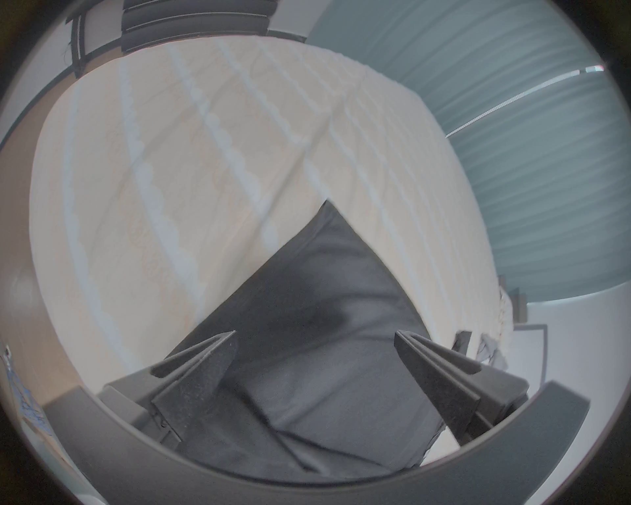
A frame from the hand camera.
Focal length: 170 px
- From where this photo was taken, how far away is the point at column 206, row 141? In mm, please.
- roughly 123mm
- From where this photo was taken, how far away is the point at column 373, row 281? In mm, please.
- roughly 177mm
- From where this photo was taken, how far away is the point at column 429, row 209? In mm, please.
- roughly 302mm
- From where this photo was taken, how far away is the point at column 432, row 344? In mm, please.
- roughly 66mm
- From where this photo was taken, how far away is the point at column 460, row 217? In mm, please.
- roughly 433mm
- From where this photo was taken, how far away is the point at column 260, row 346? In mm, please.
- roughly 115mm
